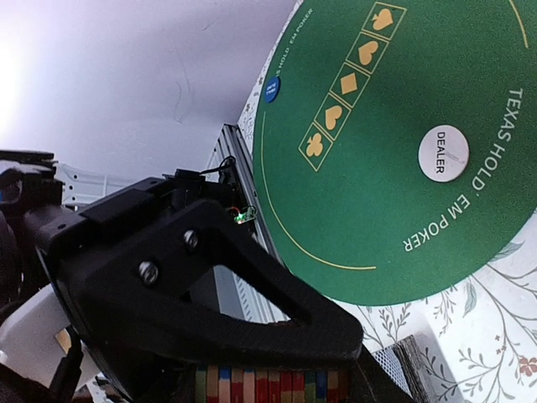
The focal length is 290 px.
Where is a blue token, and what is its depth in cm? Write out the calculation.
Location: (271, 89)
Edges: (268, 103), (277, 76)
Apparent size = √((277 - 268)² + (103 - 76)²) = 28 px
True size ≈ 4.9 cm
Distance = focal length × true size / apparent size = 290 × 4.9 / 28 = 50.8 cm
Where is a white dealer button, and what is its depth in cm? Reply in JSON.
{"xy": [443, 154], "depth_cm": 20.2}
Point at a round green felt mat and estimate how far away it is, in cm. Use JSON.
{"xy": [377, 210], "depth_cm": 26.1}
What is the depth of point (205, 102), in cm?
62.5
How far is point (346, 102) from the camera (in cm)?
31.5
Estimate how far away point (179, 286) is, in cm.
9.0
